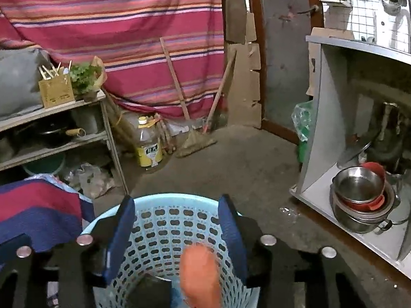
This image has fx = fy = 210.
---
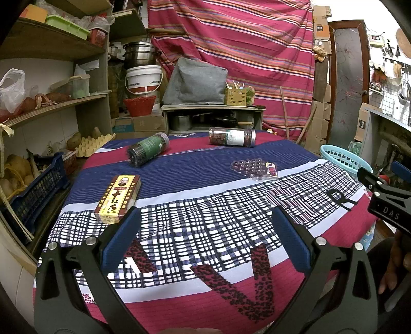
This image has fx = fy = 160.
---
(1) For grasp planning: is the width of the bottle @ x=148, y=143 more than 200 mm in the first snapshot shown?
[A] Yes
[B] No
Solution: B
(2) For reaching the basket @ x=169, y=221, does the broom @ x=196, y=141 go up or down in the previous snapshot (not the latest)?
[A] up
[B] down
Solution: B
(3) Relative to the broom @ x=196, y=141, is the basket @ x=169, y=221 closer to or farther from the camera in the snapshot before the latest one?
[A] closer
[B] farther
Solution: A
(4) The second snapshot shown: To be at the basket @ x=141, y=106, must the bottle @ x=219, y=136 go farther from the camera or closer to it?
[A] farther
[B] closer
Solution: A
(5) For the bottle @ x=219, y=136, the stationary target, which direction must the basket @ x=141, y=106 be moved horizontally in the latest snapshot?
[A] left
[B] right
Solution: B
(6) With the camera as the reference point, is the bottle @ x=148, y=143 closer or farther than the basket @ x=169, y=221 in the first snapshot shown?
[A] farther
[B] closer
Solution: A
